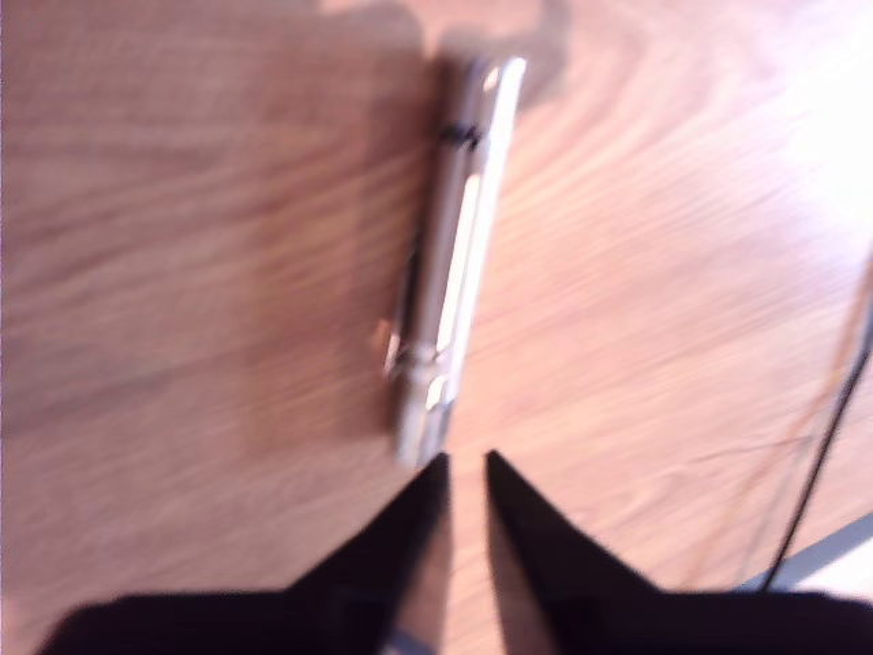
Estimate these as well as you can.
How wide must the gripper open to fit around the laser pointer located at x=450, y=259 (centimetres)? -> It's about 2.0 cm across.
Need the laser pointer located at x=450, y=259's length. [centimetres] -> Roughly 11.8 cm at its longest.
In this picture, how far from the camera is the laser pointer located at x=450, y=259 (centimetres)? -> About 16.2 cm.
